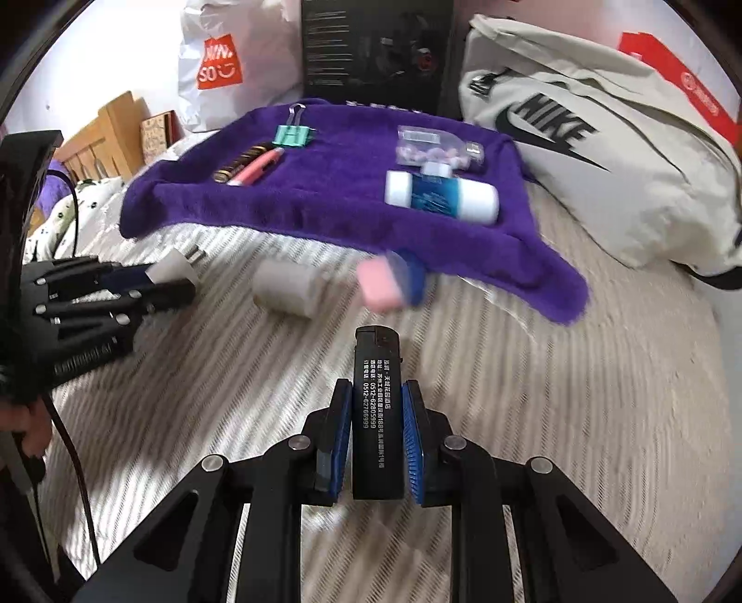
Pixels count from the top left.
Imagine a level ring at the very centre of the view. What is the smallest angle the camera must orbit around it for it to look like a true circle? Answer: 36 deg
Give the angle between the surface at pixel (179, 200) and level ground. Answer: 82 deg
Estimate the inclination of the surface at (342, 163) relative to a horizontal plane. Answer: 1 deg
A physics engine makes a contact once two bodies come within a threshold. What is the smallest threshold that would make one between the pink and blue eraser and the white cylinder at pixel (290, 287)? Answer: 0.019 m
